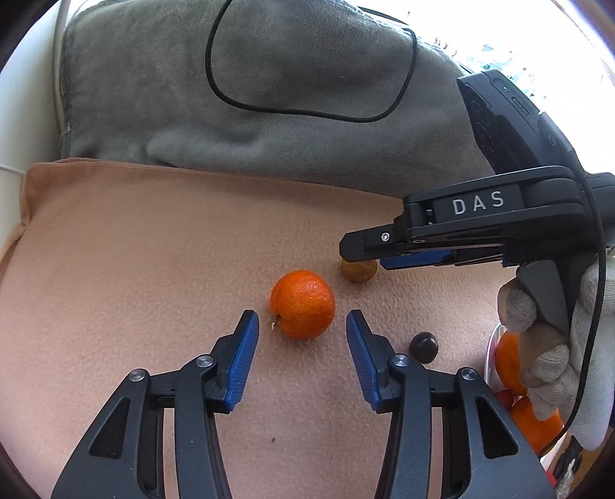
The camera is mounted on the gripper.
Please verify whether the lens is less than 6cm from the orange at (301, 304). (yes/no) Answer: No.
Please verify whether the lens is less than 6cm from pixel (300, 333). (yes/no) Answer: No.
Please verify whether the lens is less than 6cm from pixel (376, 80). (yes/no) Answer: No.
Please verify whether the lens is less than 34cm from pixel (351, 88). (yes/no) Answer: Yes.
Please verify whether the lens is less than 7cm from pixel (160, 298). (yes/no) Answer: No.
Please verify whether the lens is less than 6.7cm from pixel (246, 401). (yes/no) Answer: No.
